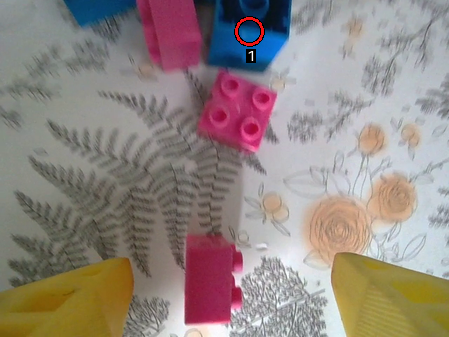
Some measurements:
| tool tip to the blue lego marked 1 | 9.2 cm |
